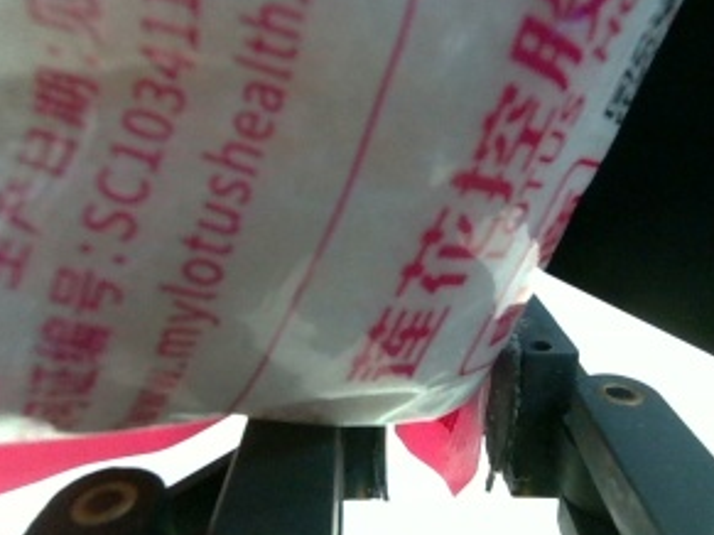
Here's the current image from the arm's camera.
In this image, the depth of pixel [251, 401] is roughly six centimetres.
In this image, the depth of the thin plastic bag @ [231, 187] is roughly five centimetres.
In this image, the depth of pixel [379, 327] is roughly six centimetres.
In this image, the depth of pixel [352, 344] is roughly six centimetres.
